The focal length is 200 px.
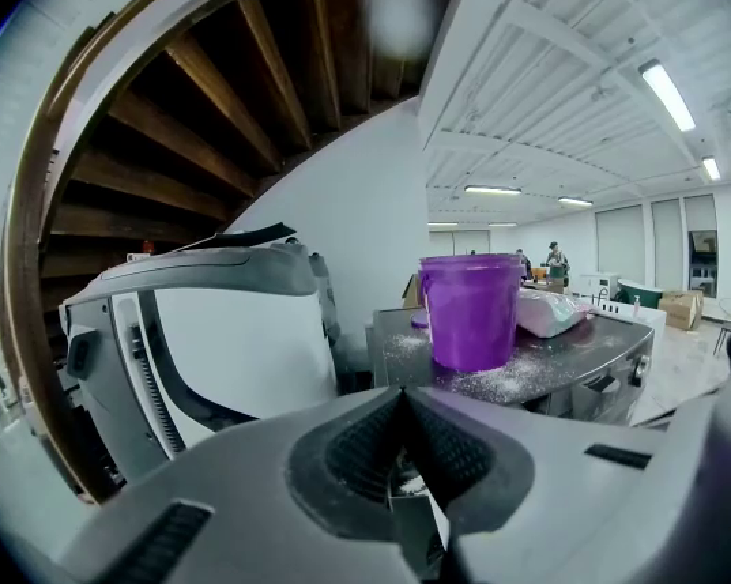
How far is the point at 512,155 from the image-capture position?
2.065 meters

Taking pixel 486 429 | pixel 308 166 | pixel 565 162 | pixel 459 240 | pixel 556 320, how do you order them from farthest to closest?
pixel 459 240 → pixel 565 162 → pixel 308 166 → pixel 556 320 → pixel 486 429

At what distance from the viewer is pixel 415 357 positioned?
1.085ft

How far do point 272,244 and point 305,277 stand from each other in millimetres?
120

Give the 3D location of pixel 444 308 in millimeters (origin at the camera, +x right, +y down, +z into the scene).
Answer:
(107, 23, 266)

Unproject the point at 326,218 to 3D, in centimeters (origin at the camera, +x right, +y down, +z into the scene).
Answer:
(-30.8, -55.6, 151.8)

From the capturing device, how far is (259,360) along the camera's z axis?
13.30 inches

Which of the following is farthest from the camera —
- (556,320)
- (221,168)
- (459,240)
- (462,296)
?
(459,240)

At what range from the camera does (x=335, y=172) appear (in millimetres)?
1447

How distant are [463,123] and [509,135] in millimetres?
690

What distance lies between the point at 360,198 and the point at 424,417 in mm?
1629

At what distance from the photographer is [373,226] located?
1.567m

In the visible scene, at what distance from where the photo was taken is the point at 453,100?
1197mm

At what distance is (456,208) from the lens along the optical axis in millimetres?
3870

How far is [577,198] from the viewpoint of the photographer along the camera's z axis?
114.57 inches

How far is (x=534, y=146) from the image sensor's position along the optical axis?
1.845 meters

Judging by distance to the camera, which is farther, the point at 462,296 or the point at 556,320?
the point at 556,320

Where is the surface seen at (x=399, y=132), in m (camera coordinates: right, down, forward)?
(0.241, -1.320, 1.421)

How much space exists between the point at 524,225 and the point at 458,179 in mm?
2716

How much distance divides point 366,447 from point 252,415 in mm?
363

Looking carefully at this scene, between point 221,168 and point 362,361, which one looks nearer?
point 221,168

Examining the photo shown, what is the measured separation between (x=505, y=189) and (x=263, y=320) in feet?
13.904

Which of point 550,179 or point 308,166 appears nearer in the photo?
point 308,166
